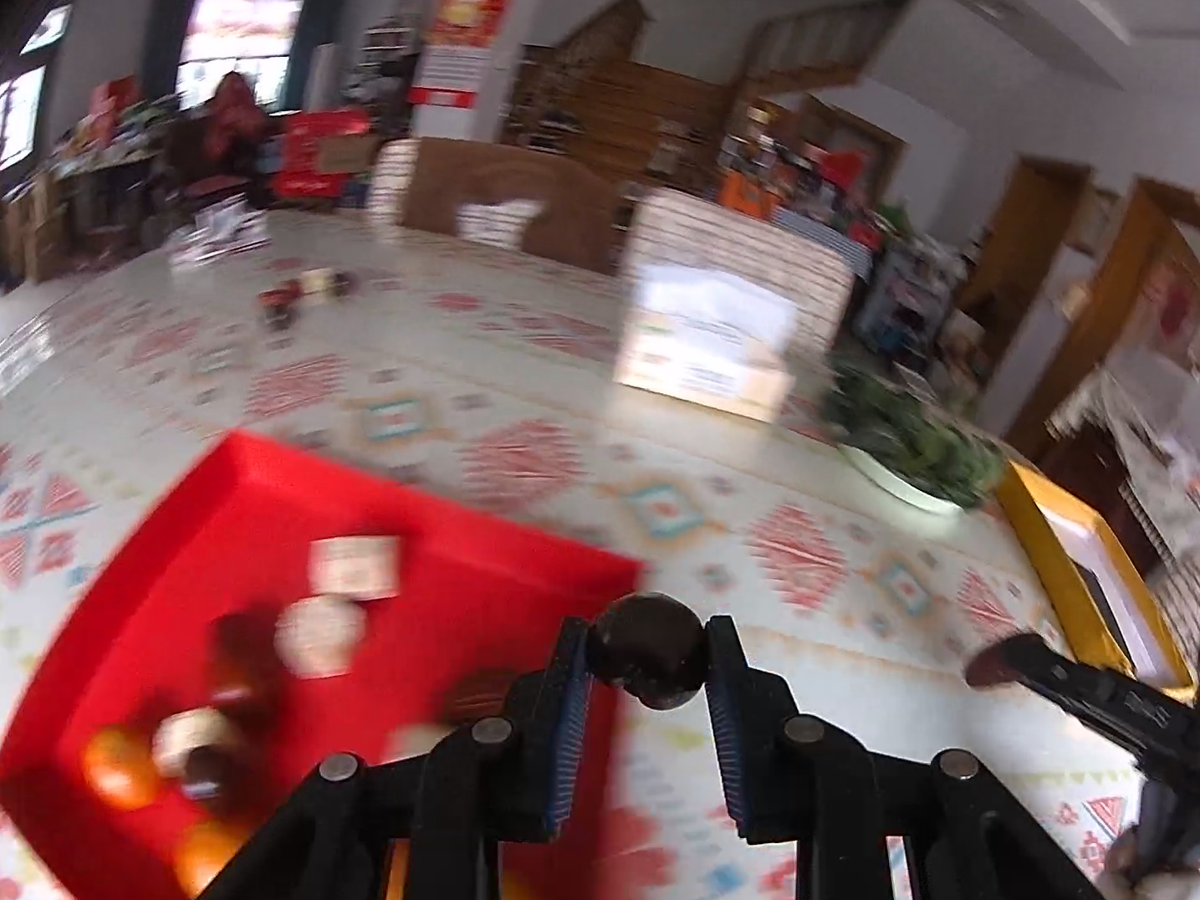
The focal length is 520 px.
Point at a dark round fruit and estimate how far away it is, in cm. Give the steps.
Position in the image: (647, 644)
Edges: (627, 691), (677, 601)
Size in pixels = √((677 − 627)² + (691 − 601)²) = 103 px
Actual size ≈ 2.4 cm
Distance from the camera = focal length × actual size ÷ size in pixels = 520 × 2.4 ÷ 103 = 12.1 cm
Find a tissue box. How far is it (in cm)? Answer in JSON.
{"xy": [656, 357], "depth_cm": 39.5}
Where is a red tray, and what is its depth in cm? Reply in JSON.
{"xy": [484, 588], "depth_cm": 22.9}
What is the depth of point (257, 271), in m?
0.415
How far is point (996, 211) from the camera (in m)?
2.715
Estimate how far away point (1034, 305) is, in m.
2.341
